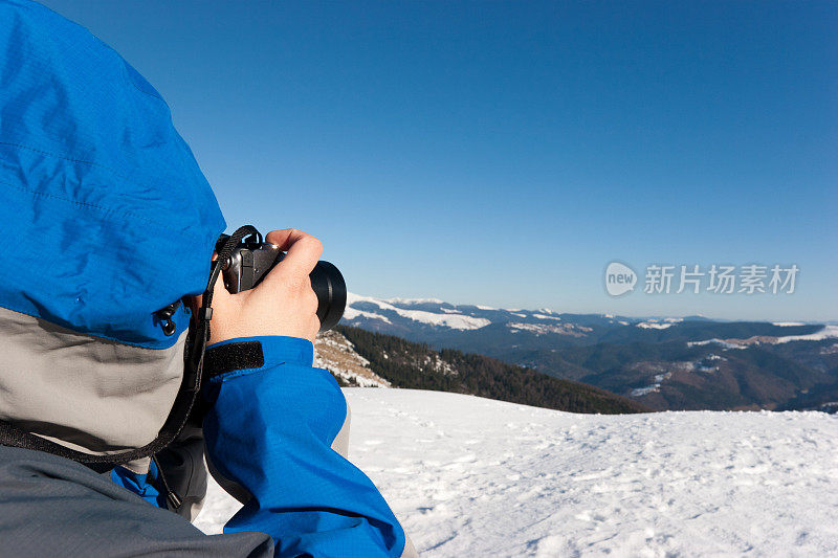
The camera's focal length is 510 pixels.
The camera lens or the velcro cuff strap at pixel <233, 358>: which one is farther away from the camera?

camera lens

how far away is the black camera at pixel <265, 260> from the camera in this shot
Report lengths in cm.

46.6

